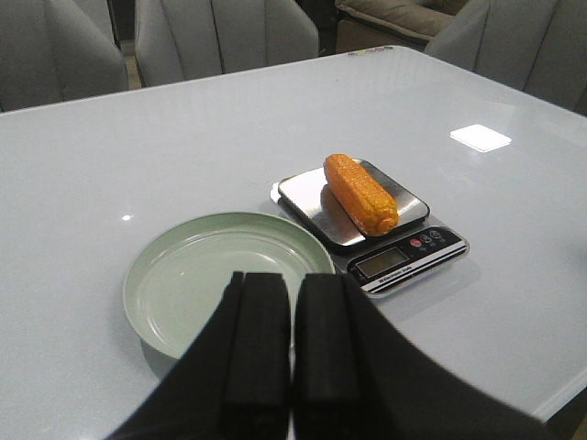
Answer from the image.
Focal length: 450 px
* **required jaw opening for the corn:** 4.4 cm
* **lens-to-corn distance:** 44.8 cm
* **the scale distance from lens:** 45.8 cm
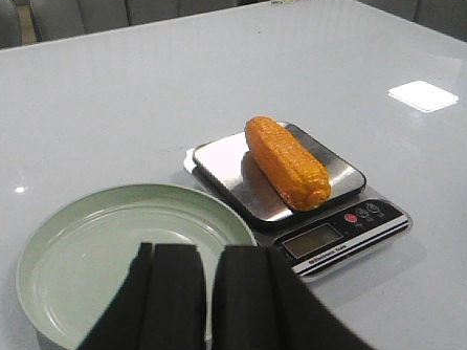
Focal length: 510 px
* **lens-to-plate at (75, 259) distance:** 44.6 cm
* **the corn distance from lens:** 45.3 cm
